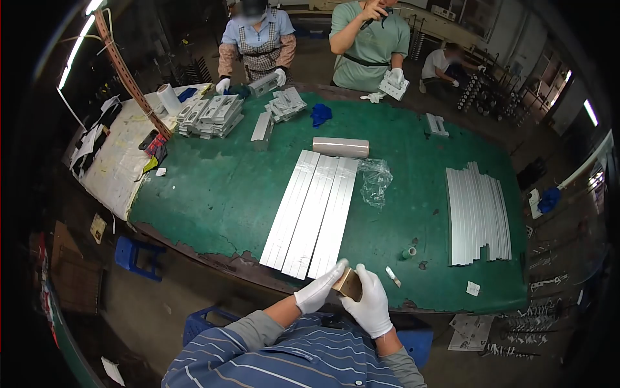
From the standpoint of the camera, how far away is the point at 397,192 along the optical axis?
809 millimetres

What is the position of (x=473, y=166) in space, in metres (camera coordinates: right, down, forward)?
(0.832, -0.164, 0.827)

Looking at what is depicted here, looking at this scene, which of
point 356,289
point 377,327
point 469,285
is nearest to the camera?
point 377,327

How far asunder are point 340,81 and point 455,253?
1072 millimetres

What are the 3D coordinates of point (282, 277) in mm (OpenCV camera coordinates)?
(-134, 287, 665)

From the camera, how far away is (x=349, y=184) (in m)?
0.754

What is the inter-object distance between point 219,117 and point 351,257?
2.852 ft

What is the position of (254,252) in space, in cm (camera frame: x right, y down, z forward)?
(-24.1, 20.6, 69.4)

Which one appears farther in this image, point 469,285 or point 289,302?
point 469,285

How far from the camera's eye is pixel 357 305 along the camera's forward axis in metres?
0.369

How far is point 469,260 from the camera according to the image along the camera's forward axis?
639mm

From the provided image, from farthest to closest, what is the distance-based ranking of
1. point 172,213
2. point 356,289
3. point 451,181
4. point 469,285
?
point 451,181
point 172,213
point 469,285
point 356,289

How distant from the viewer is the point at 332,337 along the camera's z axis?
1.096ft

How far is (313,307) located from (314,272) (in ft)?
0.729

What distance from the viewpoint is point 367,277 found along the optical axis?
0.385 meters

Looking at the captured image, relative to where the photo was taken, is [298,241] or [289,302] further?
[298,241]

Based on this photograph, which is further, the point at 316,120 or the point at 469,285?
the point at 316,120

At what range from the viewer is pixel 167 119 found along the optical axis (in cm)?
93.1

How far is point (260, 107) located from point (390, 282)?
1.053 m

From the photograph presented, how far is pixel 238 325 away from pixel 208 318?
95.6cm

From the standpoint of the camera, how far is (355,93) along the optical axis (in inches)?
40.69

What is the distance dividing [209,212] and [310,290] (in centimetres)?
59.2

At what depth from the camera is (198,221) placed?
28.64 inches
